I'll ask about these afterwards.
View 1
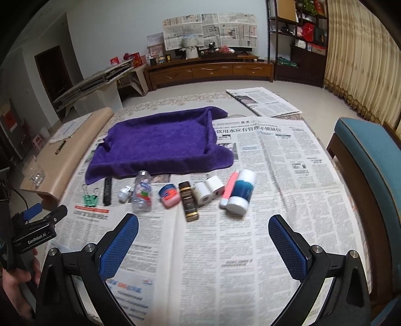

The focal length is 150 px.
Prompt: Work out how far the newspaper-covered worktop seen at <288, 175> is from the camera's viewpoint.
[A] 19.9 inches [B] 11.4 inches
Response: [B]

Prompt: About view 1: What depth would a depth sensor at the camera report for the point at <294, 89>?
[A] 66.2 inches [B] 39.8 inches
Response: [A]

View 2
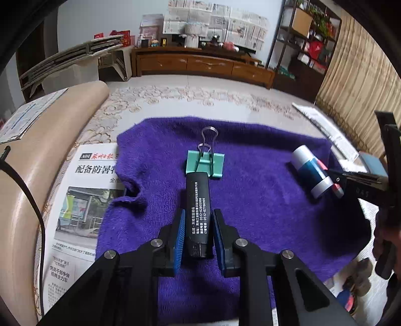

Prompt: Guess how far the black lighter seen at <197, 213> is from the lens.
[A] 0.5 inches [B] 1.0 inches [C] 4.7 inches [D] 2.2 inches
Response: [C]

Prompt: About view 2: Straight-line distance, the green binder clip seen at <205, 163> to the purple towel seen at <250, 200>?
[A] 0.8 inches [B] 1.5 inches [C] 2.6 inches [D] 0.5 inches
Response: [C]

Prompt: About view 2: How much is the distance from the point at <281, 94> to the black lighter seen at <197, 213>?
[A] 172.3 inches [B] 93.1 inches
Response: [B]

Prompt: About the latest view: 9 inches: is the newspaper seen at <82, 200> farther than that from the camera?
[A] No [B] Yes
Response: [A]

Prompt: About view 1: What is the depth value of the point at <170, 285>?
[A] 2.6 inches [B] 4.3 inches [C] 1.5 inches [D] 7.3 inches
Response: [D]

